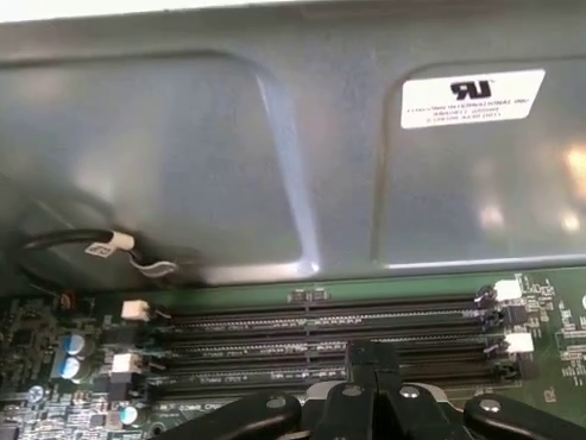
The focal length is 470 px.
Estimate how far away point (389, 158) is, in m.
0.124
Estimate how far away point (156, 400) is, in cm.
18.2
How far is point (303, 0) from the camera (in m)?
0.068
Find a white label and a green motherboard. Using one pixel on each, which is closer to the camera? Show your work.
White label: pixel (479, 98), depth ≈ 10.4 cm
Green motherboard: pixel (43, 397), depth ≈ 18.5 cm
Comparison: 10.4 < 18.5
Closer to the camera: white label
